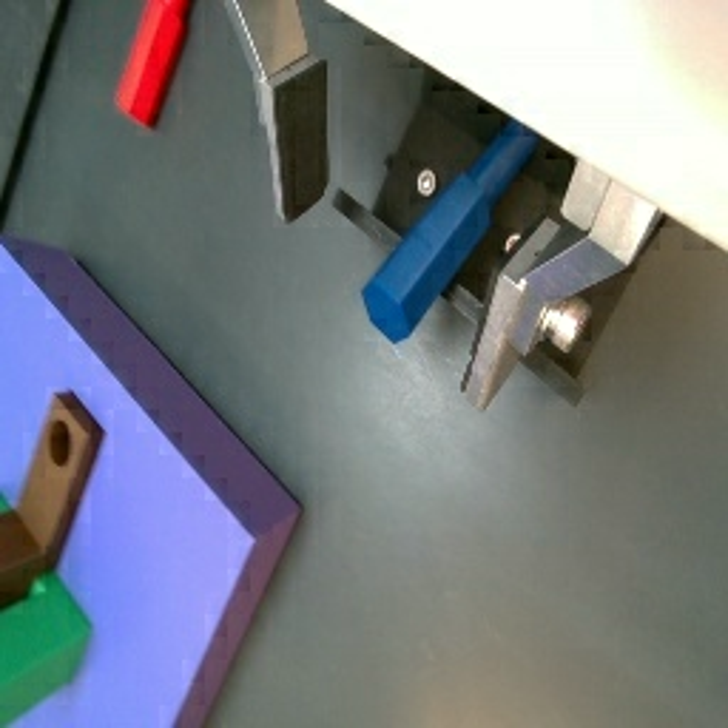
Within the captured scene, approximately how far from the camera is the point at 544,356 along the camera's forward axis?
17.1 centimetres

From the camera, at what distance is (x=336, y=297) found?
0.252 metres

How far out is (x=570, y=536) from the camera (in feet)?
0.694

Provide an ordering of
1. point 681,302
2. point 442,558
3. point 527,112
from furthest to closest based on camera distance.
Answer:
point 442,558
point 681,302
point 527,112

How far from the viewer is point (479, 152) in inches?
8.58

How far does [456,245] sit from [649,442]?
0.117 m

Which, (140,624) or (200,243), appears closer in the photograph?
(140,624)

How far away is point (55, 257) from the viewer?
302mm

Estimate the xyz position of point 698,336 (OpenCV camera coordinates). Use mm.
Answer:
(150, -10, 193)

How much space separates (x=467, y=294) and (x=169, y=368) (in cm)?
19.5

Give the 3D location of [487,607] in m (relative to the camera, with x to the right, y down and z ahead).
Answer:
(0.067, 0.091, 0.225)

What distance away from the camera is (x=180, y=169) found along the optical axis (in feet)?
0.950

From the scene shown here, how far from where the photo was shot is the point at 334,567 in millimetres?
254

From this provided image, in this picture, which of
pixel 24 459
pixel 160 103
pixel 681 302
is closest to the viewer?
pixel 681 302

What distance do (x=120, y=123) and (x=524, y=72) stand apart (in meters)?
0.318

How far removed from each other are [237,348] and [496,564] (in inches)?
6.85

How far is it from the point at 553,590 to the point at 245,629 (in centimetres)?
17.4

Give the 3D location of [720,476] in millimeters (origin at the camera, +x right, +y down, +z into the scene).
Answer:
(158, 35, 191)

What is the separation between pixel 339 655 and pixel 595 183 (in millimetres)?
229

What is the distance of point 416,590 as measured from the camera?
23.7 centimetres

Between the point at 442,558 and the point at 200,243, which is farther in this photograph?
the point at 200,243

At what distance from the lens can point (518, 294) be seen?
0.106m
